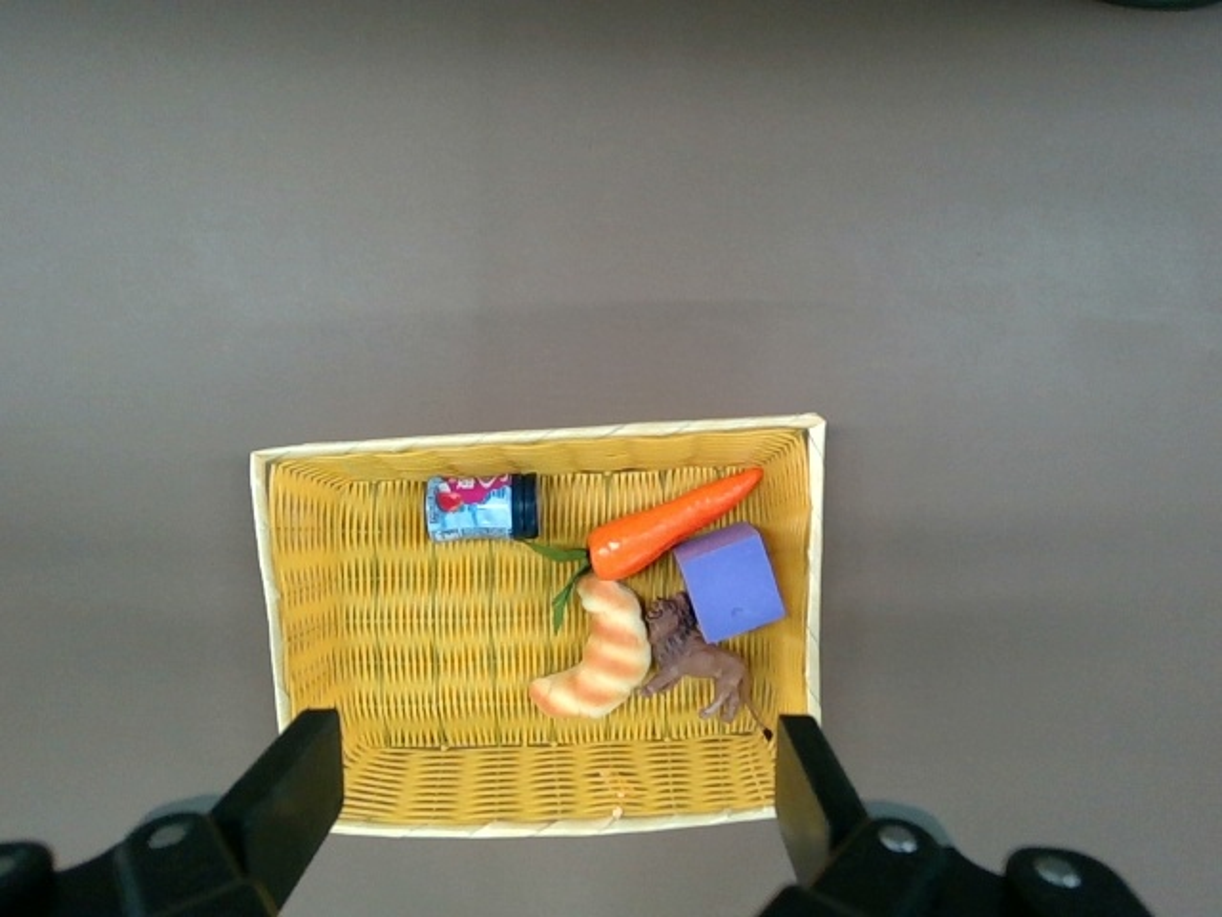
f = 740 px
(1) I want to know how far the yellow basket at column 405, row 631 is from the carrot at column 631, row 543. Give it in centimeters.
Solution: 19.3 cm
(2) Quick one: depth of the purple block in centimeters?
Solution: 52.2 cm
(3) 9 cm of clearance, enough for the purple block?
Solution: Yes
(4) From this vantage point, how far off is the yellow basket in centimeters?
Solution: 57.2 cm
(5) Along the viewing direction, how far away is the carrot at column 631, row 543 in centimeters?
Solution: 53.0 cm
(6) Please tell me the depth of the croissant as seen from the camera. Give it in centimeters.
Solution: 54.3 cm
